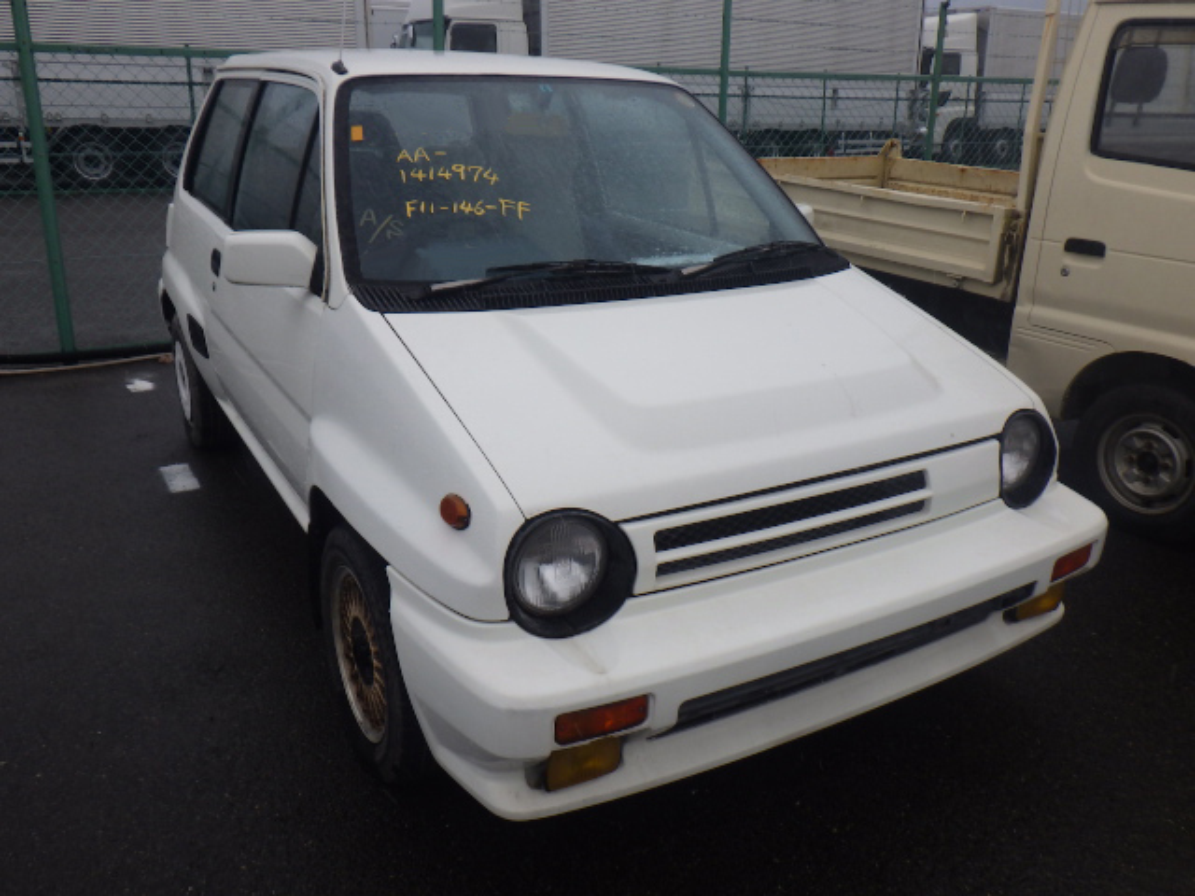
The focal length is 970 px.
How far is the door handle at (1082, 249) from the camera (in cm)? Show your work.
Opposite edges: (1063, 244), (1106, 251)
Real size: about 14.4 cm
Apparent size = sqrt((1106 - 1063)^2 + (251 - 244)^2) = 44 px
Depth = focal length * real size / apparent size = 970 * 14.4 / 44 = 317.5 cm
